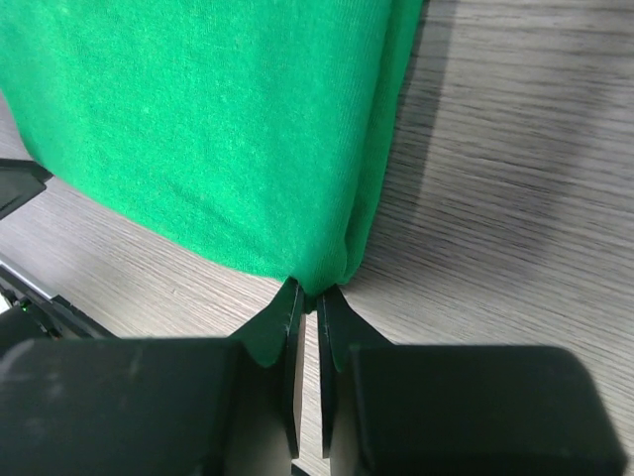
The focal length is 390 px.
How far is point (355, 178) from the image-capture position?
4.30 inches

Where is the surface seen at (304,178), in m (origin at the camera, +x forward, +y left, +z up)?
(0.118, 0.004, 0.018)

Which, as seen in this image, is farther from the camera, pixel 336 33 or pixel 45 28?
pixel 45 28

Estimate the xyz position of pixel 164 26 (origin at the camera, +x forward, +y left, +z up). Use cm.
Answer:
(12.2, 4.9, 6.7)

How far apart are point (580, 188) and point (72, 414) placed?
0.324ft

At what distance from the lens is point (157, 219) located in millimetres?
182

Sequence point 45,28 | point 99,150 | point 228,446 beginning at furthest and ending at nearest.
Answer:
point 99,150, point 45,28, point 228,446

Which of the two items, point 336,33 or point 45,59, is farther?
point 45,59

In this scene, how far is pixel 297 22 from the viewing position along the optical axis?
9.6 cm

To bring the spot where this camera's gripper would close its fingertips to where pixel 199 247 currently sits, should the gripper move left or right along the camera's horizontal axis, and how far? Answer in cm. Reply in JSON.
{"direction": "left", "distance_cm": 4.9}

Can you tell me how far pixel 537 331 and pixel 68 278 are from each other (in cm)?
36.5

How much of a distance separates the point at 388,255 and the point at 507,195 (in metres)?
0.042

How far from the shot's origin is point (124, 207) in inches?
7.70

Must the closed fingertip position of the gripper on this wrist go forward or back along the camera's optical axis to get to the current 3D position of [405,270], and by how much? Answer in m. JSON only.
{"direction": "back", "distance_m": 0.024}

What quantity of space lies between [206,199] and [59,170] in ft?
0.416

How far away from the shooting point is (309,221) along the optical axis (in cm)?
12.4

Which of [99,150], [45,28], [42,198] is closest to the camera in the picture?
[45,28]

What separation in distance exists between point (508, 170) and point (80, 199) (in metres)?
0.245

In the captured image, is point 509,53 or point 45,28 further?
point 45,28

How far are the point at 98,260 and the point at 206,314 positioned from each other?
0.364 ft

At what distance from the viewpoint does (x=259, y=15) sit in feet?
0.331

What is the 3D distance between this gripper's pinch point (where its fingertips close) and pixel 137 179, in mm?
96

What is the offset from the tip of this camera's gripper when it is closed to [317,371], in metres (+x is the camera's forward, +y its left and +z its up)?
(0.036, -0.002, -0.046)

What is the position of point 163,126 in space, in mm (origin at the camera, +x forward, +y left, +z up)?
(147, 59, 42)

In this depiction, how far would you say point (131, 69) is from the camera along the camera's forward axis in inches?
5.58

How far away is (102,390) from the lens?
0.032m

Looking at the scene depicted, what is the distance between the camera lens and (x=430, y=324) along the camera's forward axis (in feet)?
0.429
